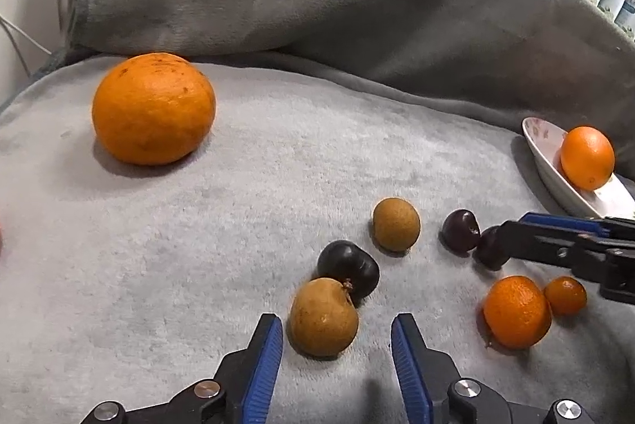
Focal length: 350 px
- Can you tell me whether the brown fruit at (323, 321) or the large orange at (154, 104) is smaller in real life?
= brown fruit
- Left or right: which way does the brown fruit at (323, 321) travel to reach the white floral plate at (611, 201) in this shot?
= right
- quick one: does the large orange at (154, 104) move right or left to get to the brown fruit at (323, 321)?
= right
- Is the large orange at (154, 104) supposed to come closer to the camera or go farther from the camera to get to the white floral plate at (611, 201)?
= farther
